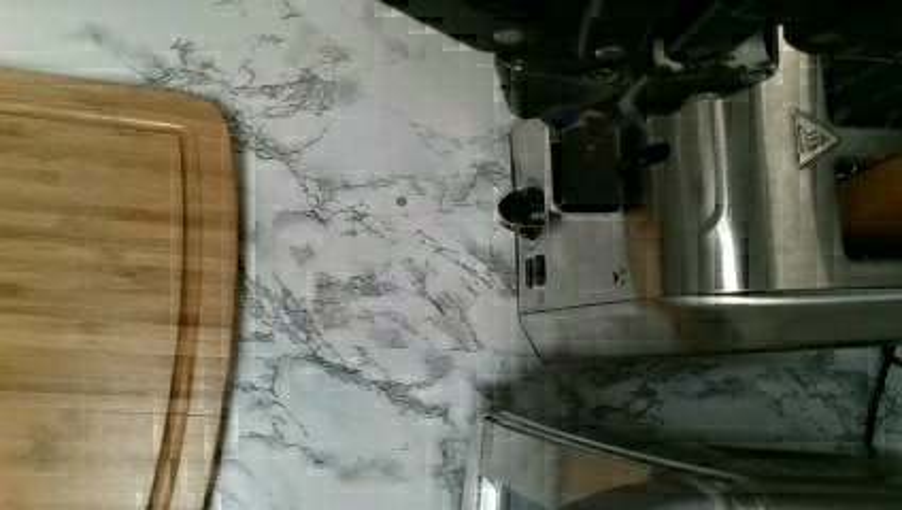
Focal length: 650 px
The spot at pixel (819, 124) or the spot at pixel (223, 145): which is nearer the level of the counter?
the spot at pixel (223, 145)

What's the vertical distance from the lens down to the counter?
roughly 38.1 cm

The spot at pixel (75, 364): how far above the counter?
roughly 1.8 cm

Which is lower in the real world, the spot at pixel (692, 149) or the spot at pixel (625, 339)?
the spot at pixel (625, 339)

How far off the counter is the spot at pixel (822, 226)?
roughly 18.5 cm

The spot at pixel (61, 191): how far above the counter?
roughly 1.8 cm

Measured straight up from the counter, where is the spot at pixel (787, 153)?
roughly 18.6 cm

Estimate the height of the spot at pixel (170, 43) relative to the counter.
roughly 0.0 cm

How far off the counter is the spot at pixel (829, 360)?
roughly 0.0 cm

